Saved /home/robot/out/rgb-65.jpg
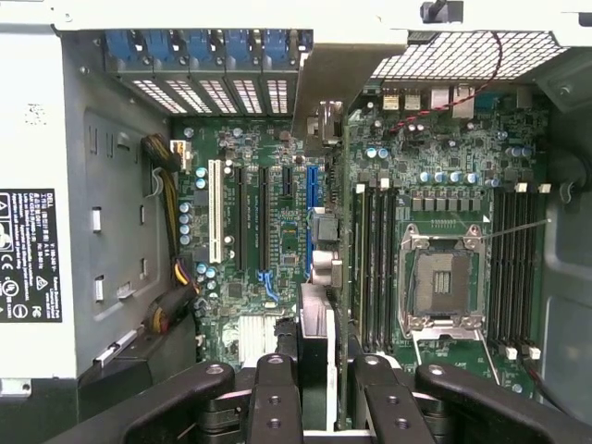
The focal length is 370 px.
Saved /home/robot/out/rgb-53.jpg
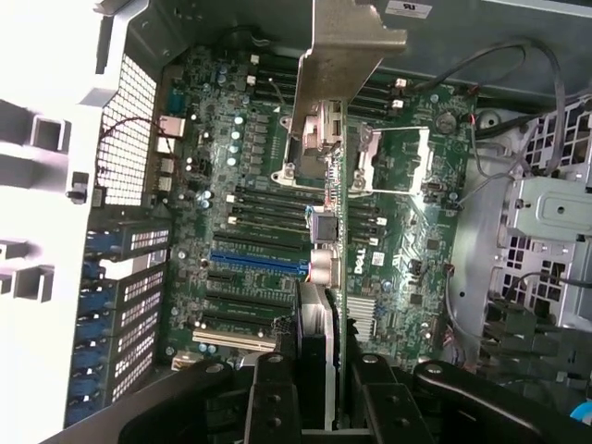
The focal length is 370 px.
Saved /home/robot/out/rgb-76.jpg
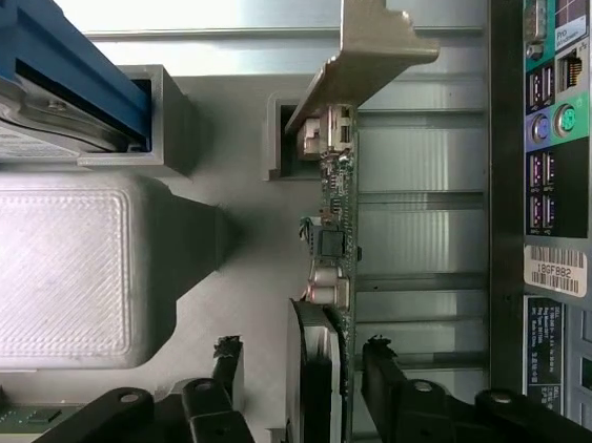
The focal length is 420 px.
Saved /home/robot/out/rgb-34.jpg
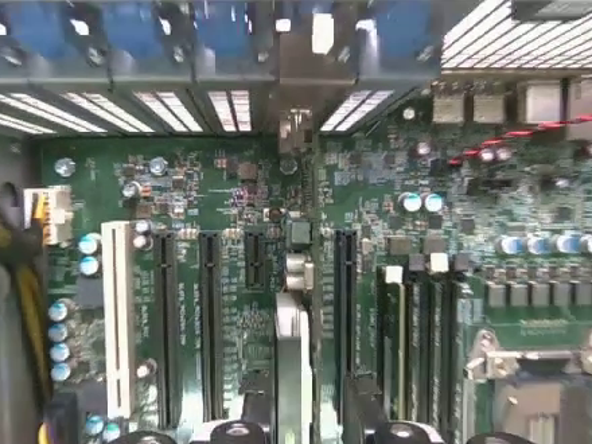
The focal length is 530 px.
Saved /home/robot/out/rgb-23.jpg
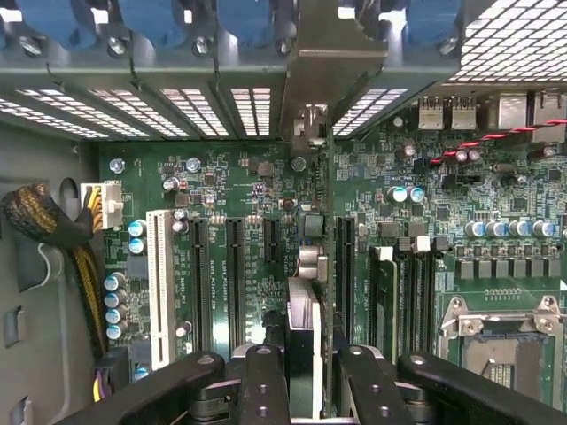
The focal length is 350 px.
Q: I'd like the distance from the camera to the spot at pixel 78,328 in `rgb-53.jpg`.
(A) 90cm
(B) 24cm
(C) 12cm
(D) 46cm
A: (B) 24cm
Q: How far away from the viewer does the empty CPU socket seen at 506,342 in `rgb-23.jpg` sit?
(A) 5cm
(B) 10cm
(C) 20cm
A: (C) 20cm
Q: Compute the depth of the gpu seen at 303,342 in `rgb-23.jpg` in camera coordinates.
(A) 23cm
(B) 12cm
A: (B) 12cm
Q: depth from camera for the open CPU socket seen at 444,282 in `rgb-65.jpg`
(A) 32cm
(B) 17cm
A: (A) 32cm
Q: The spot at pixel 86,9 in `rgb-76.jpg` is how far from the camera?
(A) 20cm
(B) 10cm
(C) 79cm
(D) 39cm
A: (A) 20cm
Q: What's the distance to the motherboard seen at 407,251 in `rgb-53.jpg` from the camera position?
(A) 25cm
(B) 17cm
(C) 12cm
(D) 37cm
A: (D) 37cm
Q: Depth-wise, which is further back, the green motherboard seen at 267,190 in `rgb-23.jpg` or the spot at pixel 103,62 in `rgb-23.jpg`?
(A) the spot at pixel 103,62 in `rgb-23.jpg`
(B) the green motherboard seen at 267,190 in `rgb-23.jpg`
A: (B) the green motherboard seen at 267,190 in `rgb-23.jpg`
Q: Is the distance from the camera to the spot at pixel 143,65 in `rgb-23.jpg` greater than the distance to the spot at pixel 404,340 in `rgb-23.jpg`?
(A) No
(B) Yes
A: (A) No
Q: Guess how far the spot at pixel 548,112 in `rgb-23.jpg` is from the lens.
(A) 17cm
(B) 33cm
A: (A) 17cm
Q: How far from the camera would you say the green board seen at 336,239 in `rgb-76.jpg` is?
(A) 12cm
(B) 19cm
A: (A) 12cm
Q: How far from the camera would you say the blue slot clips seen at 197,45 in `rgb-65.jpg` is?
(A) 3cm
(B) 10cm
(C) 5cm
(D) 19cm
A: (D) 19cm
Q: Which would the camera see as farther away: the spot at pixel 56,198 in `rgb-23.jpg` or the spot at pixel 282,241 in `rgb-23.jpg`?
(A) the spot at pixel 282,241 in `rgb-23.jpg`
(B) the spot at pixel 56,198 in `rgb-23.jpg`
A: (A) the spot at pixel 282,241 in `rgb-23.jpg`
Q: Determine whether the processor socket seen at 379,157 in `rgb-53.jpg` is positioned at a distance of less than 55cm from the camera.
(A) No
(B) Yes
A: (B) Yes
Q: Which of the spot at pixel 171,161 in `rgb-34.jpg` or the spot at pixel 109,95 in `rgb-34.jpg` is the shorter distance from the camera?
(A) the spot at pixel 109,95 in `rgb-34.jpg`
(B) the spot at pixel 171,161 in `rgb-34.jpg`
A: (A) the spot at pixel 109,95 in `rgb-34.jpg`
